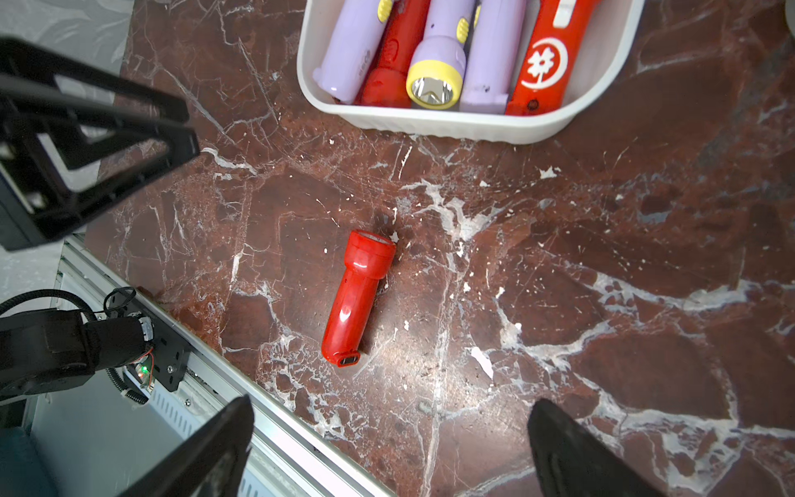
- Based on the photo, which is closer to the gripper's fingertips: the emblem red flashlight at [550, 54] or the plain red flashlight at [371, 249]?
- The plain red flashlight.
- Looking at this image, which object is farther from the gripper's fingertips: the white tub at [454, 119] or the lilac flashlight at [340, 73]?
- The lilac flashlight.
